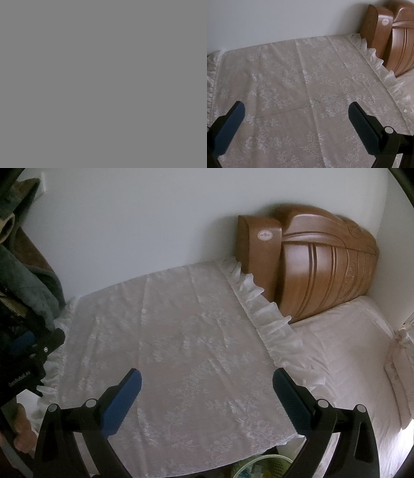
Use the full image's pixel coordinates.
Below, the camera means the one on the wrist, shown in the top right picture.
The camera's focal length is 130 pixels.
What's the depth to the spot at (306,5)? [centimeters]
41.4
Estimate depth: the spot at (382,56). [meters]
0.622
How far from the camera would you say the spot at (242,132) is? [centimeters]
27.5
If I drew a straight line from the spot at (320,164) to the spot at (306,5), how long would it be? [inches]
20.0
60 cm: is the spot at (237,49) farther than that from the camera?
Nope
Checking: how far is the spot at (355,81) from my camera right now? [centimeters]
42.1
